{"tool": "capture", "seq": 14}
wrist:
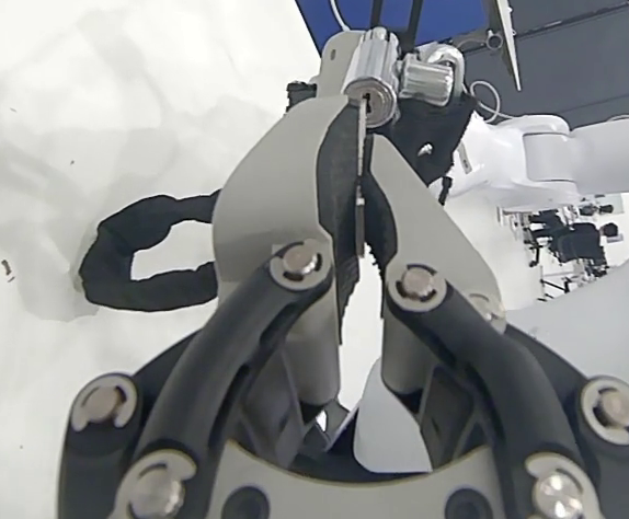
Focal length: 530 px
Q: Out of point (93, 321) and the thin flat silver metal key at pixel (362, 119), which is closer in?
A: The thin flat silver metal key at pixel (362, 119).
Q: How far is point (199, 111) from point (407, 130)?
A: 0.301 m.
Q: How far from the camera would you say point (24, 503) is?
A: 0.294 m.
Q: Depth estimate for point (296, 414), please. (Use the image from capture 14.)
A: 0.100 m.
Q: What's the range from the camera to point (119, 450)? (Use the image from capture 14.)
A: 0.078 m.
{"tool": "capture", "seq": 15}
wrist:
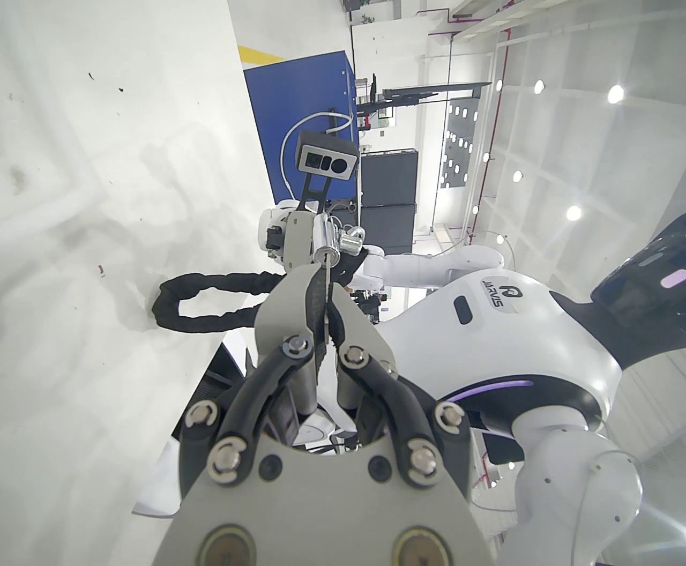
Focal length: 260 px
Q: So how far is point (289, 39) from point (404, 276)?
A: 3.251 m.
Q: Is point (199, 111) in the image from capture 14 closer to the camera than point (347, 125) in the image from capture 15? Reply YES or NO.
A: YES.
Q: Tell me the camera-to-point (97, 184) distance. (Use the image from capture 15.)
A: 0.192 m.
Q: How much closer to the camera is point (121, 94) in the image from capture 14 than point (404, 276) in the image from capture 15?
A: 0.271 m.
